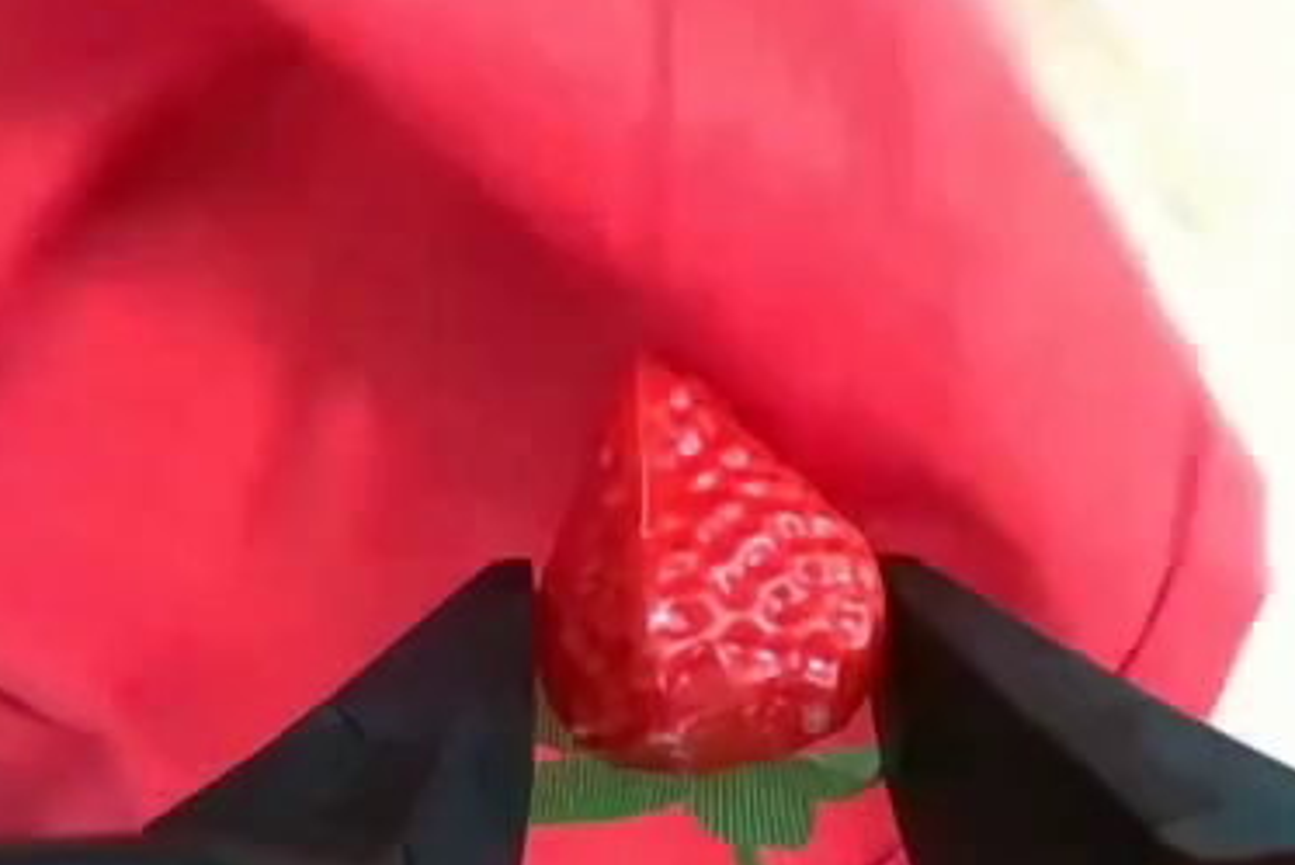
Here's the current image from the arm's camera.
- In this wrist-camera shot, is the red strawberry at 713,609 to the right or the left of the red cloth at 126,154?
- right
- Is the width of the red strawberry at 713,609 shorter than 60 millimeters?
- yes
